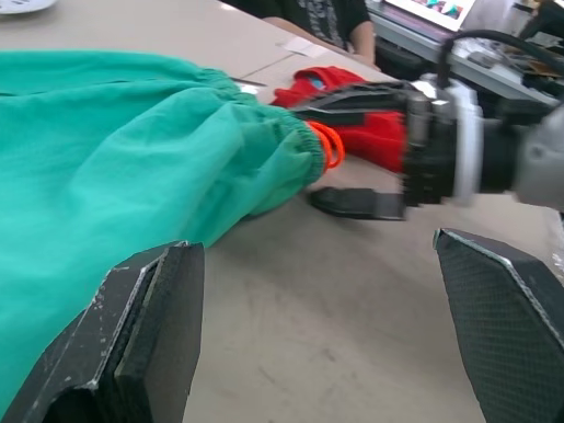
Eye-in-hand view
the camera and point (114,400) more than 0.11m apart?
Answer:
no
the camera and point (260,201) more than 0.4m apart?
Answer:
no
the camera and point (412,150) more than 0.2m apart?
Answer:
yes
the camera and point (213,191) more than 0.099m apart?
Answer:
yes
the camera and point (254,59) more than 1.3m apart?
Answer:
no
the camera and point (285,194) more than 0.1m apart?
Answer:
yes
